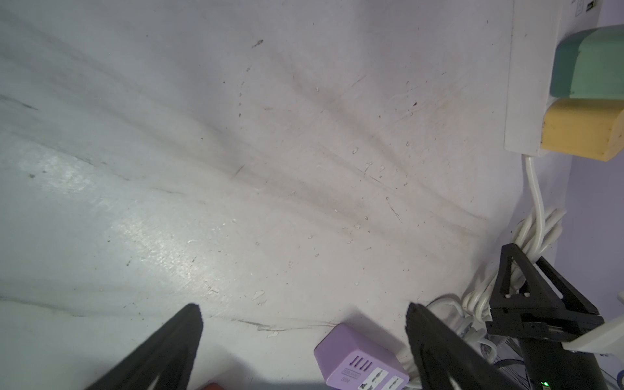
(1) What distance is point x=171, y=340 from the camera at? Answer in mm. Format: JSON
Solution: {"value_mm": 76}
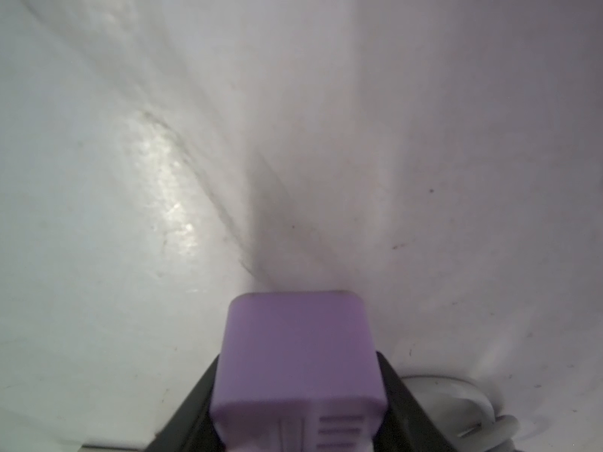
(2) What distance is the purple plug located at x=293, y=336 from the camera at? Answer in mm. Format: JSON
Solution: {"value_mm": 74}
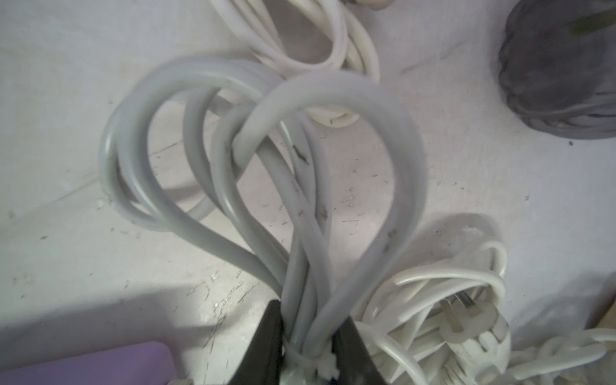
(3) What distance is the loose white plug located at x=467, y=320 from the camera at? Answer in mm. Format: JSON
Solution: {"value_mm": 134}
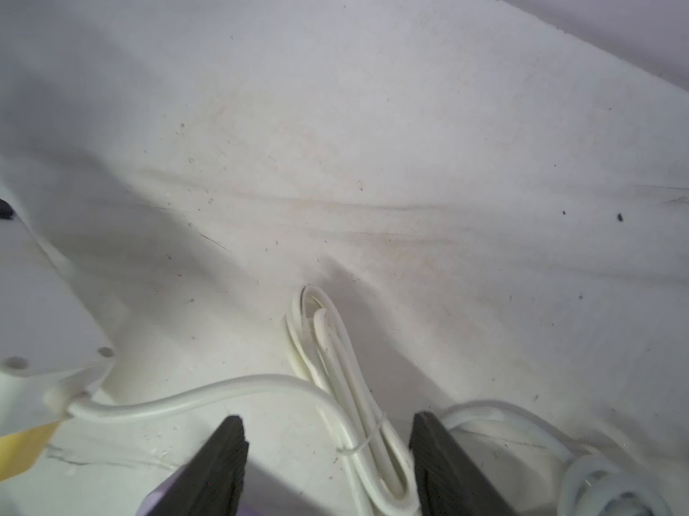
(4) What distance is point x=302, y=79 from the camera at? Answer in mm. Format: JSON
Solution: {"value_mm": 235}
